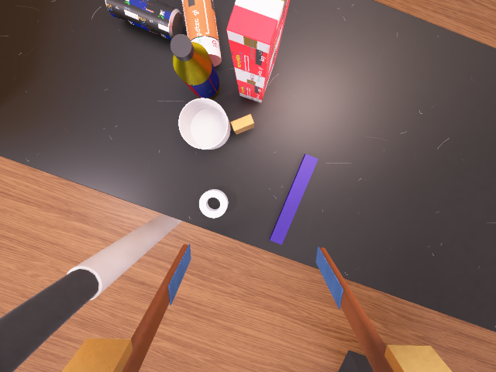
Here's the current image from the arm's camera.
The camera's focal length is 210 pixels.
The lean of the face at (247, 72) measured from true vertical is 0 degrees.
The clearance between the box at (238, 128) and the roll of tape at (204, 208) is 13.1 centimeters.
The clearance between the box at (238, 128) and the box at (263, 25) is 3.9 centimeters.
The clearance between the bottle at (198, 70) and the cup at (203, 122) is 1.4 centimeters.
